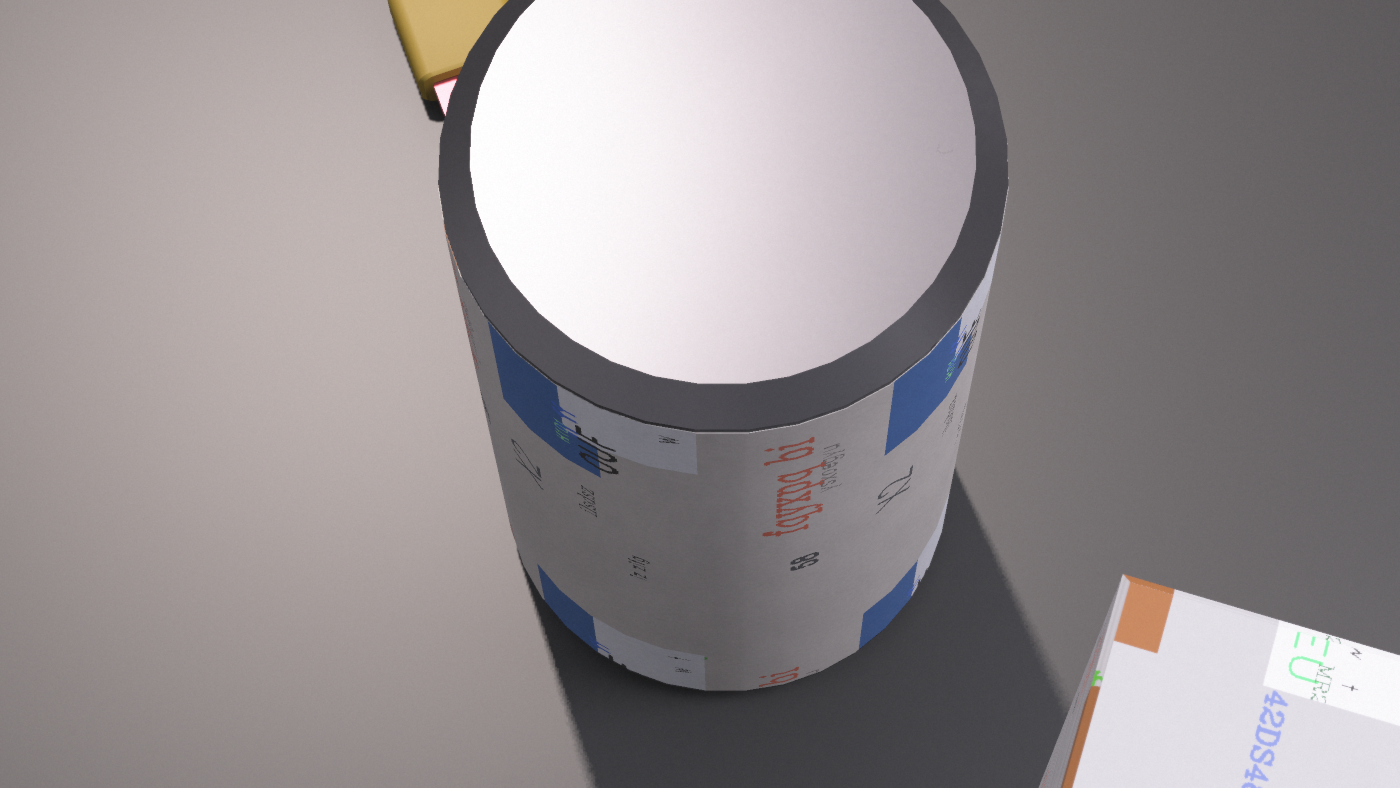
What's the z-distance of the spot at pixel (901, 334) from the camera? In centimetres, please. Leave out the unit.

35.1

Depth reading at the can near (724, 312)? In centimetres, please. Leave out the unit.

35.1

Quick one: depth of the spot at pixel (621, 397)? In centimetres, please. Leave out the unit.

35.0

